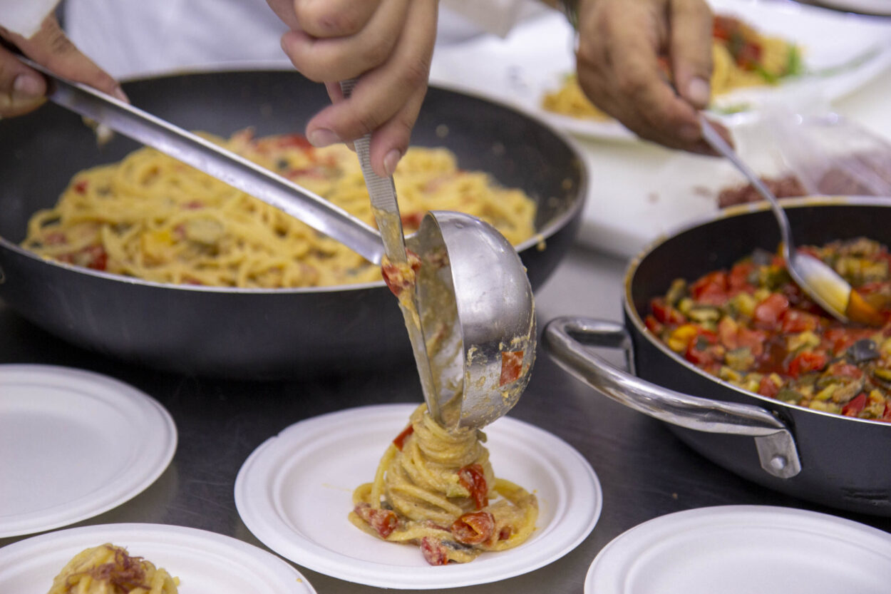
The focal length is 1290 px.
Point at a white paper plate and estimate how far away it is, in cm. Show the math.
Location: (350, 458)
Opposite edges: (235, 495), (601, 503)
Size in the image = sqrt((601 - 235)^2 + (503 - 495)^2) = 366 px
Actual size ≈ 17.4 cm
Depth = focal length * actual size / size in the image = 1290 * 17.4 / 366 = 61.3 cm
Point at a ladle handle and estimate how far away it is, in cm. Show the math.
Location: (217, 163)
Opposite edges: (21, 59), (382, 246)
Size in the image = sqrt((382 - 21)^2 + (246 - 59)^2) = 407 px
Actual size ≈ 20.0 cm
Depth = focal length * actual size / size in the image = 1290 * 20.0 / 407 = 63.4 cm
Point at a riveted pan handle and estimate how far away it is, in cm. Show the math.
Location: (665, 399)
Opposite edges: (545, 331), (800, 462)
Size in the image = sqrt((800 - 545)^2 + (462 - 331)^2) = 287 px
Actual size ≈ 13.0 cm
Depth = focal length * actual size / size in the image = 1290 * 13.0 / 287 = 58.4 cm
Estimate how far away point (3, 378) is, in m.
0.677
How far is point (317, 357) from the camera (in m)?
0.659
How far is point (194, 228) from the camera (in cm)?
83.1
